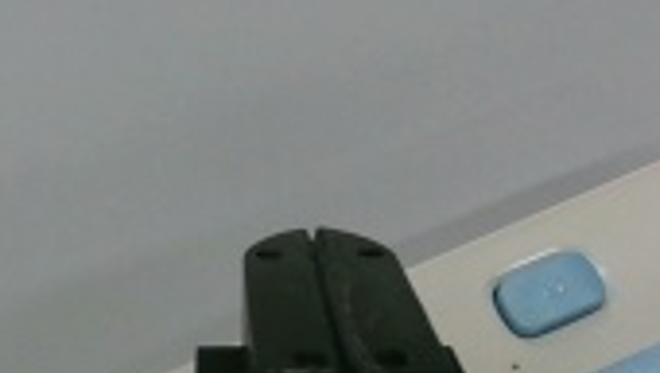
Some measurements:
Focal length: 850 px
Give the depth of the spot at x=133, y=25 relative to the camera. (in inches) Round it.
I'd say 9 inches.
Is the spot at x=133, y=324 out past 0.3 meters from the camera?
no
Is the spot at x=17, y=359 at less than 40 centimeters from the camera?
yes
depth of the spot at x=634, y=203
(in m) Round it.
Approximately 0.16 meters.
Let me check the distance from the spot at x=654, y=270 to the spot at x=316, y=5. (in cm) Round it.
Just about 12 centimeters.
